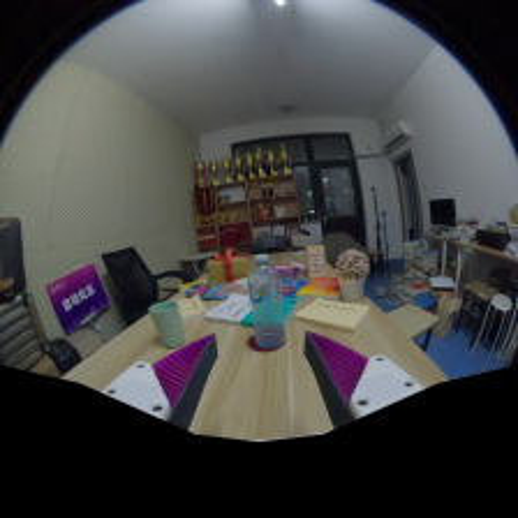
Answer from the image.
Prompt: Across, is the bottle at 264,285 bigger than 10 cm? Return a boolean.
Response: false

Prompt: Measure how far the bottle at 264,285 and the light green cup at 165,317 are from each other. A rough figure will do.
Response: Best guess: 26 cm.

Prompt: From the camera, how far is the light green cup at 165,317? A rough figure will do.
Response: 44 cm.

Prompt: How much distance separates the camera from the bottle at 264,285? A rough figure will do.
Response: Around 40 cm.

